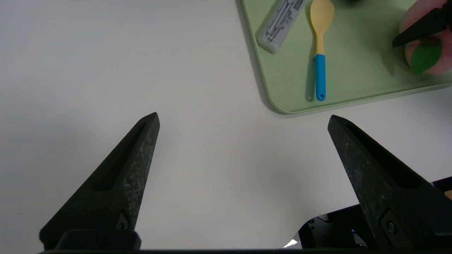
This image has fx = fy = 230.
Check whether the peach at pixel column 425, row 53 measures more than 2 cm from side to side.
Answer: Yes.
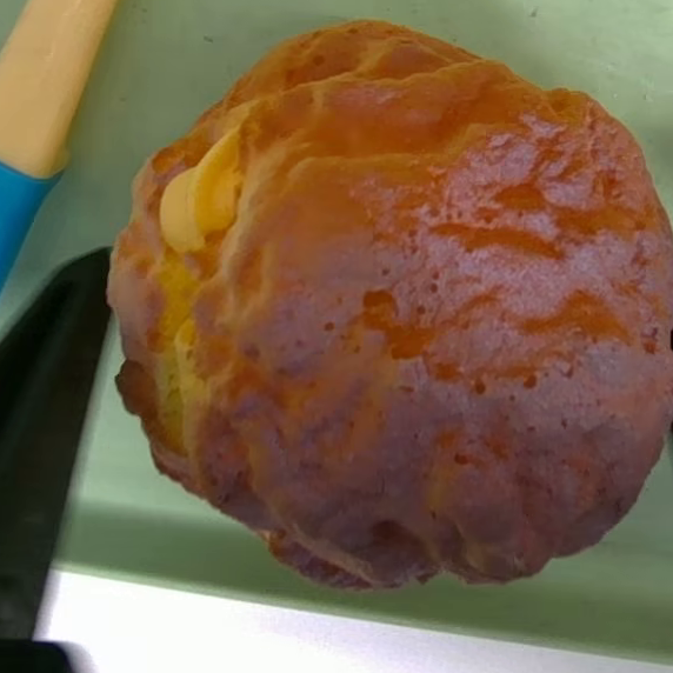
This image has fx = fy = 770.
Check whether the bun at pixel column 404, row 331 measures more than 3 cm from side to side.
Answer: Yes.
